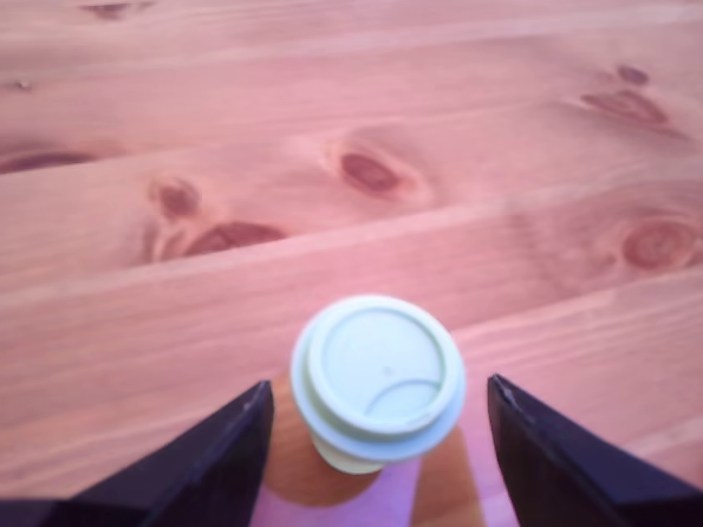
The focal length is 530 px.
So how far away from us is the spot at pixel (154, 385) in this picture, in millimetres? Close to 141 millimetres.
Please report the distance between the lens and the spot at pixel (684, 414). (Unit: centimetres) The depth is 15.7 centimetres.
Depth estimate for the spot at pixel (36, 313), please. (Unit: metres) Roughly 0.149 metres.
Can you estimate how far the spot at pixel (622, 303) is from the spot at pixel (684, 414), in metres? Straight line: 0.039 metres.
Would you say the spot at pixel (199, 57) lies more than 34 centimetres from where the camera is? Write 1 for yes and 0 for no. 0
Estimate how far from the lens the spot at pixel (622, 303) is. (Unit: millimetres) I'd estimate 177 millimetres.
